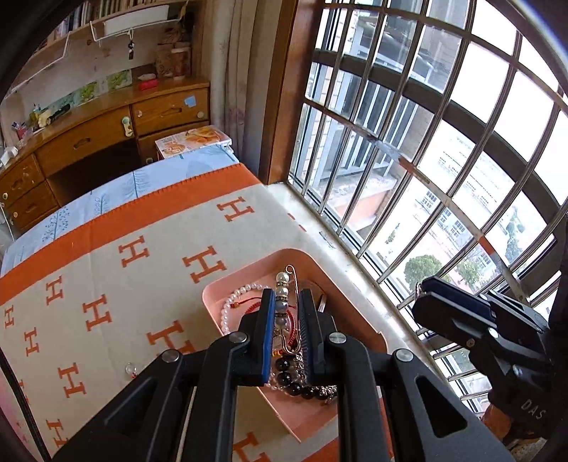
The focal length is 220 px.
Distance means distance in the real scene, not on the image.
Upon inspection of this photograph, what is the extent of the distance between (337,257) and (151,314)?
2.126 feet

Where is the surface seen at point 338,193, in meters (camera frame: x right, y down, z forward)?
(0.203, -0.171, 0.763)

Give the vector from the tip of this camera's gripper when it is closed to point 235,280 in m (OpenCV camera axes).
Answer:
(-0.052, 0.009, 0.103)

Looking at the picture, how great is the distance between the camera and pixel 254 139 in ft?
2.958

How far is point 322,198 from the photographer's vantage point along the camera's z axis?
32.21 inches

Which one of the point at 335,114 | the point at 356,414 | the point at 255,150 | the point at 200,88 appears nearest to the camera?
the point at 356,414

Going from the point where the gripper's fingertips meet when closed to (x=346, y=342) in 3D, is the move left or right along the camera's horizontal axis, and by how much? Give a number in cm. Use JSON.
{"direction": "right", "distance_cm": 2.4}

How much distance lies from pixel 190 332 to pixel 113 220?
0.244 metres

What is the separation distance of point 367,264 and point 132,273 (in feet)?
2.277

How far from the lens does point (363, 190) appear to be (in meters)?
0.635

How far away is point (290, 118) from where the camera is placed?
2.407 ft

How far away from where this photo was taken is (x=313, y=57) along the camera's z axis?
543 millimetres

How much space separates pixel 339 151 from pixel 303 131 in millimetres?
230

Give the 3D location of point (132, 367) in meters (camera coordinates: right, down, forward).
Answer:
(-0.170, 0.143, 0.174)

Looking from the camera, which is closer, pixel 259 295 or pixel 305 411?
pixel 305 411

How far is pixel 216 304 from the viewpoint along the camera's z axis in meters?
0.237

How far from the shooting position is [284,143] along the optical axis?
2.689 feet

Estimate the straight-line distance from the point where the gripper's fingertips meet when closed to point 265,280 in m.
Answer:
0.141

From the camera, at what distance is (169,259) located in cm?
26.9

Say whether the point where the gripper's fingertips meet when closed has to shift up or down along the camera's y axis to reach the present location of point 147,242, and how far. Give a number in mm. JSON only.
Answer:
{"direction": "up", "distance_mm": 32}

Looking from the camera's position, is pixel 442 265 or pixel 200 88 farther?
pixel 200 88

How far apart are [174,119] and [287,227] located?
78.2cm

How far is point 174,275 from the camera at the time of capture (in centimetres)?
25.6

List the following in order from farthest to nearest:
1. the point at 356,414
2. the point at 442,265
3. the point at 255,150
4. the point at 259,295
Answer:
the point at 255,150 → the point at 442,265 → the point at 259,295 → the point at 356,414

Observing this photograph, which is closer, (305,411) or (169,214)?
(305,411)

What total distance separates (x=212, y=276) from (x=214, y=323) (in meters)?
0.090

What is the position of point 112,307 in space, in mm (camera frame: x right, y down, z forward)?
(-221, 86, 210)
